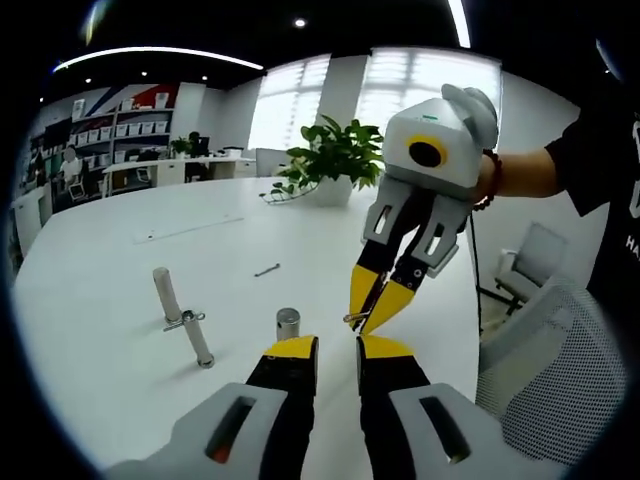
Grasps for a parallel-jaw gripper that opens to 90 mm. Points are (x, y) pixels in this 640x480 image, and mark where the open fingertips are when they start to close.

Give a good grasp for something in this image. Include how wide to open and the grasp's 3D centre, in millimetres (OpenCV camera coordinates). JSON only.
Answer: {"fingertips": [[165, 359], [216, 314]], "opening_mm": 72, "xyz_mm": [-123, 80, 142]}

